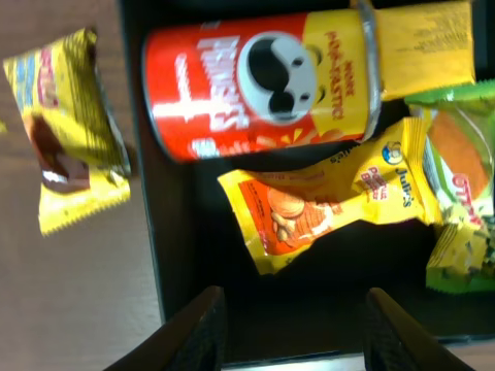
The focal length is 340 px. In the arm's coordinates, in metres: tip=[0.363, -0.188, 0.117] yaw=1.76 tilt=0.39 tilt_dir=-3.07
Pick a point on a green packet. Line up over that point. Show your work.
Green packet: at (469, 268)
Going straight down, the gripper lands at: (283, 236)
Error right in the picture ≈ 0.104 m
Error up in the picture ≈ -0.018 m
Picture right, in the arm's axes = (cos(yaw), sin(yaw)) = (cos(1.76), sin(1.76)) = (-0.188, 0.982)
Picture up, in the arm's axes = (-sin(yaw), cos(yaw)) = (-0.982, -0.188)
Move = error right · picture right + error up · picture up = 0.104 · (-0.188, 0.982) + (-0.018) · (-0.982, -0.188) = (-0.002, 0.106) m
New position = tip + move = (0.363, -0.188) + (-0.002, 0.106) = (0.361, -0.082) m
Distance to move = √((-0.002)² + 0.106²) = 0.106 m
Lined up before the move (within 0.02 m)? 0.106 ≥ 0.02, so no
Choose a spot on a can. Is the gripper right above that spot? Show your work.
Can: at (256, 87)
Going straight down, the gripper lands at: (283, 236)
Error right in the picture ≈ -0.013 m
Error up in the picture ≈ 0.072 m
Picture right, in the arm's axes = (cos(yaw), sin(yaw)) = (cos(1.76), sin(1.76)) = (-0.188, 0.982)
Picture up, in the arm's axes = (-sin(yaw), cos(yaw)) = (-0.982, -0.188)
Move = error right · picture right + error up · picture up = -0.013 · (-0.188, 0.982) + 0.072 · (-0.982, -0.188) = (-0.068, -0.026) m
New position = tip + move = (0.363, -0.188) + (-0.068, -0.026) = (0.295, -0.214) m
Distance to move = √((-0.068)² + (-0.026)²) = 0.073 m
Lined up (within 0.02 m)? 0.073 ≥ 0.02, so no
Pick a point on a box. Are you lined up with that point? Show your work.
Box: at (295, 309)
Going straight down, the gripper lands at: (283, 236)
Error right in the picture ≈ 0.007 m
Error up in the picture ≈ -0.043 m
Picture right, in the arm's axes = (cos(yaw), sin(yaw)) = (cos(1.76), sin(1.76)) = (-0.188, 0.982)
Picture up, in the arm's axes = (-sin(yaw), cos(yaw)) = (-0.982, -0.188)
Move = error right · picture right + error up · picture up = 0.007 · (-0.188, 0.982) + (-0.043) · (-0.982, -0.188) = (0.041, 0.015) m
New position = tip + move = (0.363, -0.188) + (0.041, 0.015) = (0.404, -0.173) m
Distance to move = √(0.041² + 0.015²) = 0.044 m
Lined up (within 0.02 m)? 0.044 ≥ 0.02, so no
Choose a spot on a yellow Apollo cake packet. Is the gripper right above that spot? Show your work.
Yellow Apollo cake packet: at (73, 133)
Going straight down, the gripper lands at: (283, 236)
Error right in the picture ≈ -0.121 m
Error up in the picture ≈ 0.056 m
Picture right, in the arm's axes = (cos(yaw), sin(yaw)) = (cos(1.76), sin(1.76)) = (-0.188, 0.982)
Picture up, in the arm's axes = (-sin(yaw), cos(yaw)) = (-0.982, -0.188)
Move = error right · picture right + error up · picture up = -0.121 · (-0.188, 0.982) + 0.056 · (-0.982, -0.188) = (-0.032, -0.129) m
New position = tip + move = (0.363, -0.188) + (-0.032, -0.129) = (0.331, -0.317) m
Distance to move = √((-0.032)² + (-0.129)²) = 0.133 m
Lined up (within 0.02 m)? 0.133 ≥ 0.02, so no
